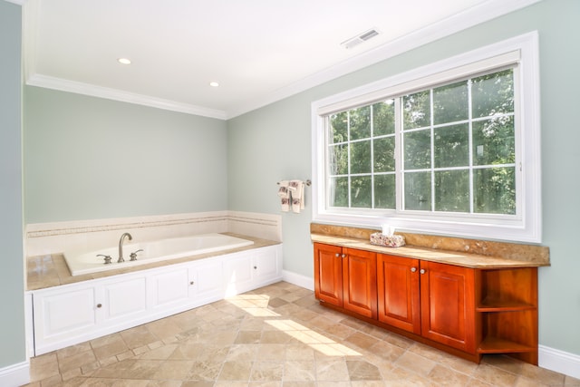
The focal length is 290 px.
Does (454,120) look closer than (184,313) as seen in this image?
Yes

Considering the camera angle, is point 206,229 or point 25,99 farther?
point 206,229

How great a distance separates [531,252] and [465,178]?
2.31ft

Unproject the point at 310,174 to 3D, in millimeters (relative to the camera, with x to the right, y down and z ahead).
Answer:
(249, -232, 3494)

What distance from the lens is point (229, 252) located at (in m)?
3.44

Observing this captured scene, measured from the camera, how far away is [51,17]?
2.17 m

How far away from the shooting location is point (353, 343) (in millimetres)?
2322

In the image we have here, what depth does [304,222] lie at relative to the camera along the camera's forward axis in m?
3.60

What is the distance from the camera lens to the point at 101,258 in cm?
339

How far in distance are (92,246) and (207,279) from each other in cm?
163

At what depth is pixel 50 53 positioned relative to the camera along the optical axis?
8.93 feet

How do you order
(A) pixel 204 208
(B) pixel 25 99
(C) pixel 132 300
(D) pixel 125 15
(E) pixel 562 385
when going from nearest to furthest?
1. (E) pixel 562 385
2. (D) pixel 125 15
3. (C) pixel 132 300
4. (B) pixel 25 99
5. (A) pixel 204 208

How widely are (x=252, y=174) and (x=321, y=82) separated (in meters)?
1.73

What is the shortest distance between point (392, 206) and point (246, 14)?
2.12m

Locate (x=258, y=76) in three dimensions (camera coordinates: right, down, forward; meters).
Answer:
(-0.37, -1.38, 3.38)

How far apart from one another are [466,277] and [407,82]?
171 centimetres

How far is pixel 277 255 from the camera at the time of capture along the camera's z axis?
3.88 metres

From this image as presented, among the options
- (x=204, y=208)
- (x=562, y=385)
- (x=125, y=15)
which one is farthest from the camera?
(x=204, y=208)

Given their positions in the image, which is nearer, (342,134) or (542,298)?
(542,298)

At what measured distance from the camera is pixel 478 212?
7.58ft

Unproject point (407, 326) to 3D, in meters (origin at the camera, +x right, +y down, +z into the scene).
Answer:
(0.95, 1.08, 2.33)

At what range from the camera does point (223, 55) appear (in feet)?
9.34

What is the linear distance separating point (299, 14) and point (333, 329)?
2.62m
